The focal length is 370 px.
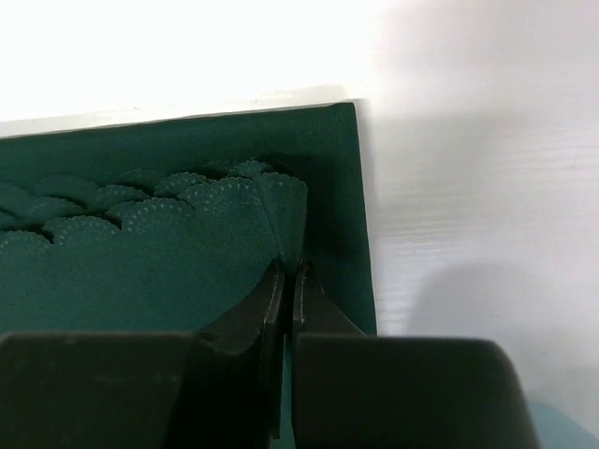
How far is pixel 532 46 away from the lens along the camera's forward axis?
0.14 m

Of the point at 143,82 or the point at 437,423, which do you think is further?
the point at 143,82

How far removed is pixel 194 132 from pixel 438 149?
0.10 meters

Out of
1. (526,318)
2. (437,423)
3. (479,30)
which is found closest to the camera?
(437,423)

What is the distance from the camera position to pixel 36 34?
152 mm

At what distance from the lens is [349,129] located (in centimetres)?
15.0

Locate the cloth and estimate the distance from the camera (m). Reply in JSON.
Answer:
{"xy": [112, 271], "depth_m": 0.164}

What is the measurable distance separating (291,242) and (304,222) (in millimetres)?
11

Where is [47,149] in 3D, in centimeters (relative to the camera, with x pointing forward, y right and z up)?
(15.7, -11.3, 3.1)

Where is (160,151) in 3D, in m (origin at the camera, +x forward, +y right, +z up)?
(0.155, -0.062, 0.030)

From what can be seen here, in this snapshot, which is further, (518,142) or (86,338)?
(518,142)

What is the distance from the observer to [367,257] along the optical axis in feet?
0.54

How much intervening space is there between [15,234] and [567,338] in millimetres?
258

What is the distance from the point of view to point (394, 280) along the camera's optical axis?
17.1 centimetres

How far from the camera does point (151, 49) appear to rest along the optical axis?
0.495ft

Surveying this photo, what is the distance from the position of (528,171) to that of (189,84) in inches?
5.82

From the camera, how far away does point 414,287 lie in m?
0.17

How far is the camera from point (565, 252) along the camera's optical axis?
16.2 centimetres
